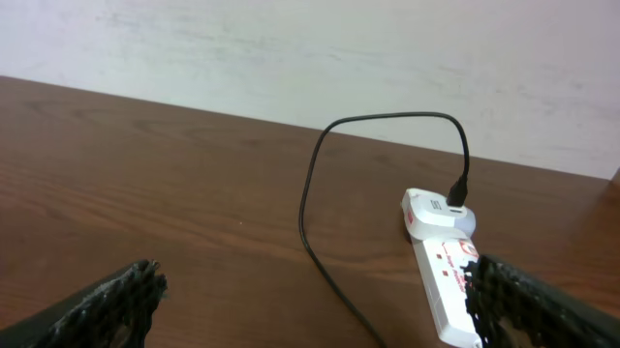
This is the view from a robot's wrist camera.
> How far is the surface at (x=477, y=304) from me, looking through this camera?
8.1 cm
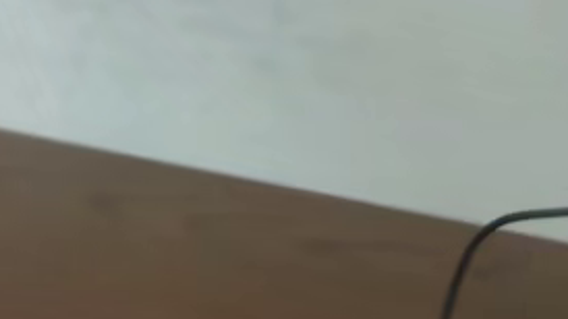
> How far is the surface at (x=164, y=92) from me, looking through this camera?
66.3 cm
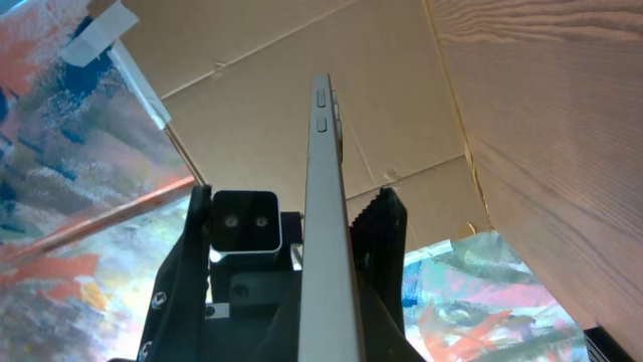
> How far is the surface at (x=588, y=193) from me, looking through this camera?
33.2 cm
